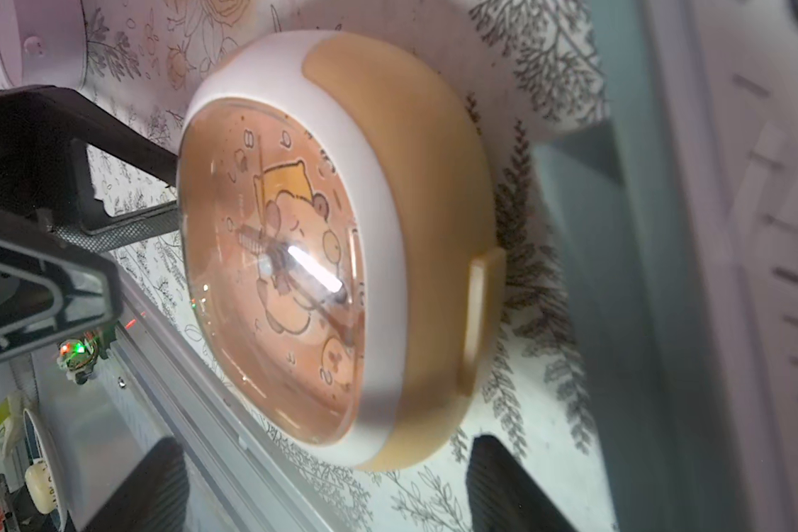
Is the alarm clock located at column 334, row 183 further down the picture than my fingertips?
no

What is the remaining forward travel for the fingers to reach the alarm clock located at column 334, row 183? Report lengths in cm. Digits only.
2.1

